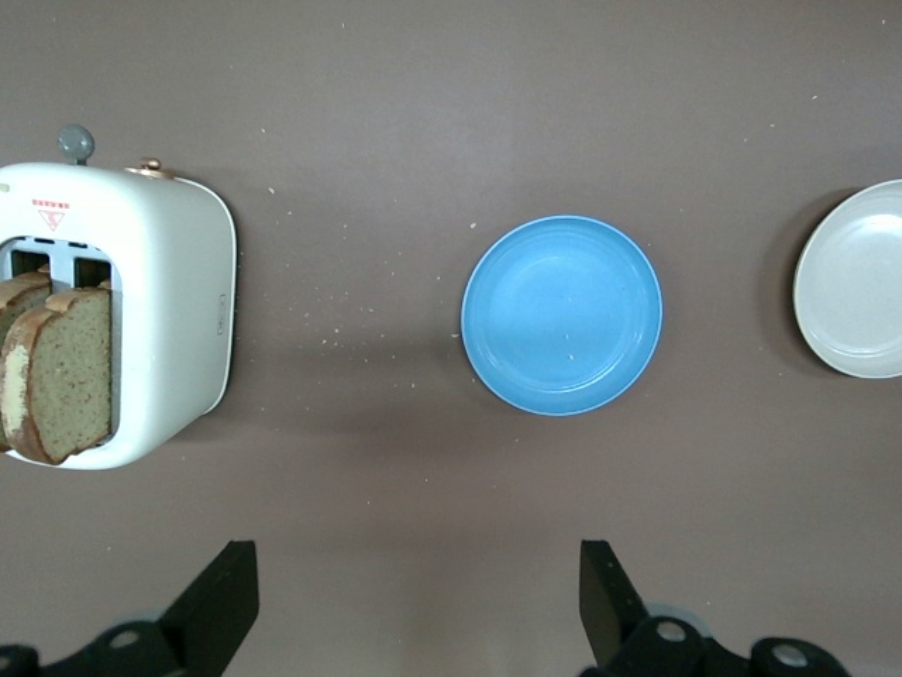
If the gripper needs to reach the toaster, does it go left or right from the camera's viewpoint? -> left
If the toaster is the target, is a leftward correction in the camera view the wrong move? -> no
